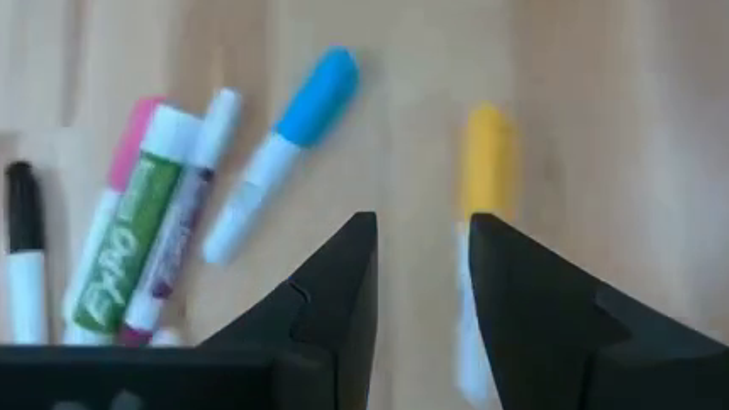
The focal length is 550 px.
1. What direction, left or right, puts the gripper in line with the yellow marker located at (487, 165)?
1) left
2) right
2) right
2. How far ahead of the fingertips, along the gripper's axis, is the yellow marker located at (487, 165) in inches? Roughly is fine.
2 in.
